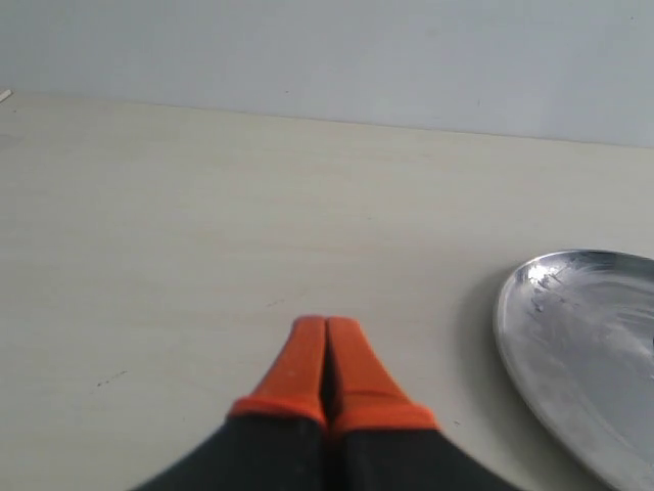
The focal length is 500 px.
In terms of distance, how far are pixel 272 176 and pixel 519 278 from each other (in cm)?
26.3

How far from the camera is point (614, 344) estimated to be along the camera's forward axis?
0.372 metres

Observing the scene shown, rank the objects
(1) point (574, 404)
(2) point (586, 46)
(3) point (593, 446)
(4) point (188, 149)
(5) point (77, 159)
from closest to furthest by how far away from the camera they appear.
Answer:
1. (3) point (593, 446)
2. (1) point (574, 404)
3. (5) point (77, 159)
4. (4) point (188, 149)
5. (2) point (586, 46)

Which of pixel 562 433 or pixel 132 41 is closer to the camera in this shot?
pixel 562 433

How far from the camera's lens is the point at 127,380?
0.311 m

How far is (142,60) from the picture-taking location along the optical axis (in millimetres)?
615

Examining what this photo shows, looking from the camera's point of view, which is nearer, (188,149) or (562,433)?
(562,433)

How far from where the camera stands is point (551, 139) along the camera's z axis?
2.255 feet

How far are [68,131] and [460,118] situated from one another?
1.567 ft

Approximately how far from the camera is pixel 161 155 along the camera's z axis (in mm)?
544

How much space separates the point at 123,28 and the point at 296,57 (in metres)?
0.204

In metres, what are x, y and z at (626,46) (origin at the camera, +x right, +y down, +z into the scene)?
(0.365, -0.213, 0.614)

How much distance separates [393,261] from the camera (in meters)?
0.434

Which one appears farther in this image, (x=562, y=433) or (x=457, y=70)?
(x=457, y=70)

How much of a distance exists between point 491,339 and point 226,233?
0.232m

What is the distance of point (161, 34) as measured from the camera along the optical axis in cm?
59.8

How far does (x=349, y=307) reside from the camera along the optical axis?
15.05 inches

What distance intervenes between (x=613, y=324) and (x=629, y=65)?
395mm

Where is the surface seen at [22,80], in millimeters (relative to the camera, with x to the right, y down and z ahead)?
(-371, -175, 626)

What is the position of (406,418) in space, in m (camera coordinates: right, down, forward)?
(0.012, 0.030, 0.077)

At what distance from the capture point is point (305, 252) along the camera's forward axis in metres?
0.432

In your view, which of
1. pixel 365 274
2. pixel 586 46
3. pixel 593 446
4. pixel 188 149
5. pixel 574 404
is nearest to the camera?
pixel 593 446

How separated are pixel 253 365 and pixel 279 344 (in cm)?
2.4
